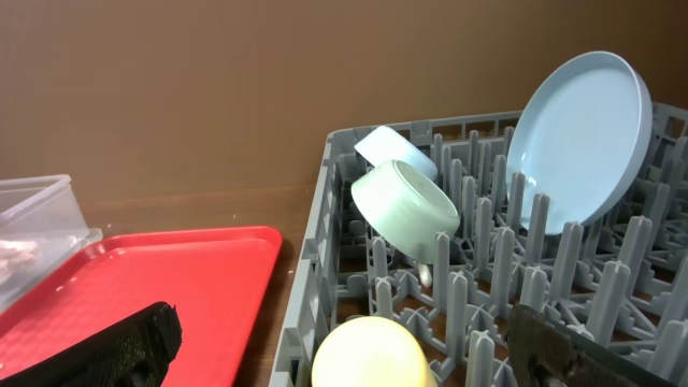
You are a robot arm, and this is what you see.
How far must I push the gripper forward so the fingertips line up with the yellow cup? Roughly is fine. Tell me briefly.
Approx. 6 cm.
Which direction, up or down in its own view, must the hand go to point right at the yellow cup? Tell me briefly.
Direction: down.
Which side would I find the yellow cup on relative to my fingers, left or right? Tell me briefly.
Right for the yellow cup.
